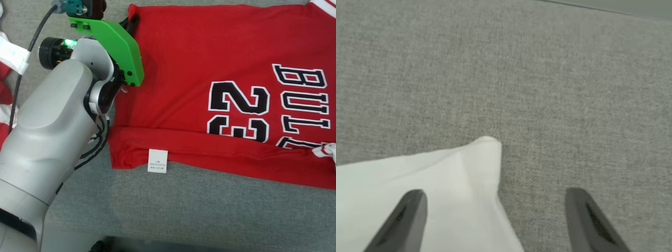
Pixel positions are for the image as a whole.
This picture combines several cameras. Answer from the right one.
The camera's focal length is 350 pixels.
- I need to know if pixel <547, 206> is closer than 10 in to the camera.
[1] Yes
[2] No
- [1] Yes
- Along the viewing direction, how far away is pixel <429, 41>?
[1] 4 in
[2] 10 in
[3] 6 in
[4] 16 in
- [3] 6 in
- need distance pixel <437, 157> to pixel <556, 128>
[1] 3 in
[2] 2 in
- [2] 2 in
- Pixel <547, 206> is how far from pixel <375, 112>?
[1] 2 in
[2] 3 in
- [2] 3 in
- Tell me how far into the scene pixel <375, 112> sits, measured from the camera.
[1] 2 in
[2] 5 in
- [2] 5 in
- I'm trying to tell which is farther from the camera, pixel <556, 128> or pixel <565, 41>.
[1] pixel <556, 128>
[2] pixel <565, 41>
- [2] pixel <565, 41>
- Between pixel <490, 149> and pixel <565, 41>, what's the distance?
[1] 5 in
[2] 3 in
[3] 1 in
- [2] 3 in
